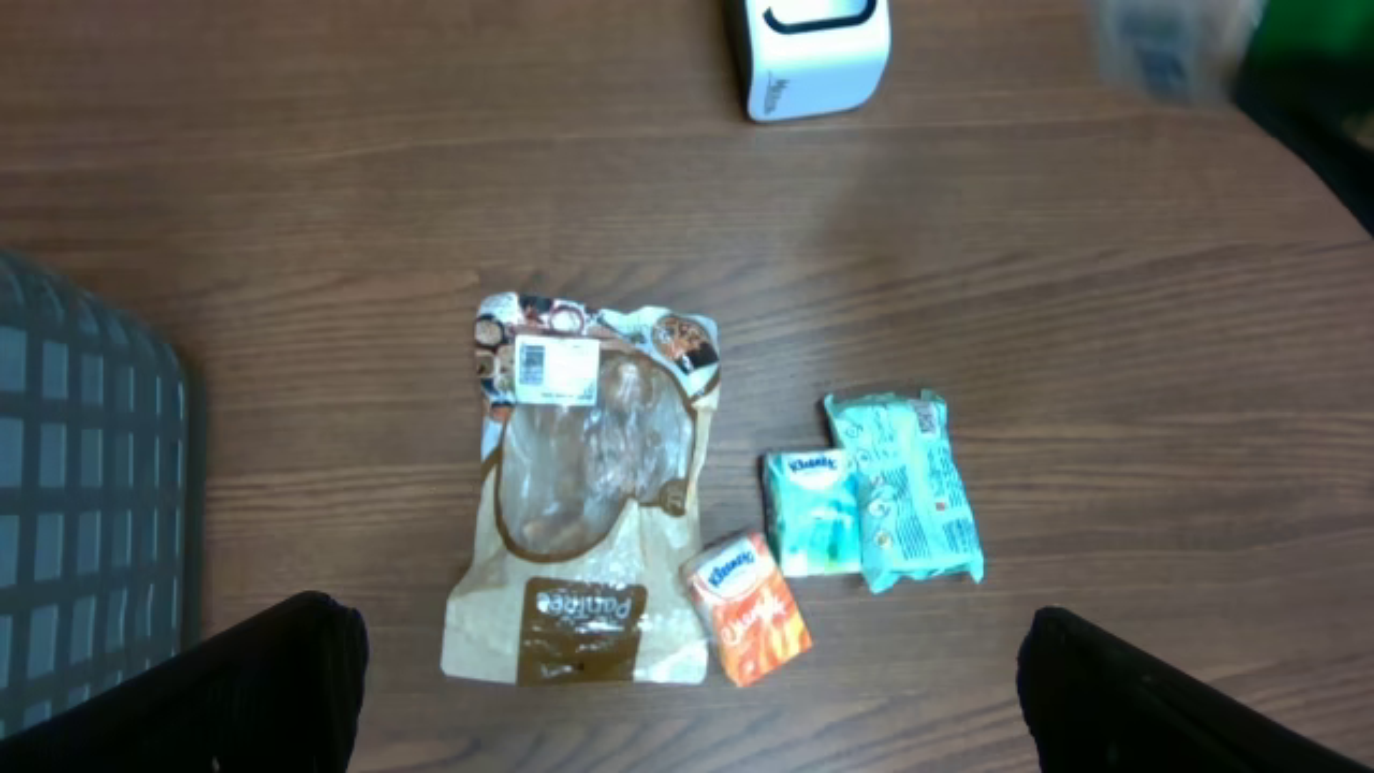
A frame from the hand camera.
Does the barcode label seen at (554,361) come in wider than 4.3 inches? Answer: No.
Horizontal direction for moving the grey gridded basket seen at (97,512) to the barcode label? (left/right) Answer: right
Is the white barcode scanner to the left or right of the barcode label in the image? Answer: right
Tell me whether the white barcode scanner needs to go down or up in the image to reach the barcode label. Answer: down
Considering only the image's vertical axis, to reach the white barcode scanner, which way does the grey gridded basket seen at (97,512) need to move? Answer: up
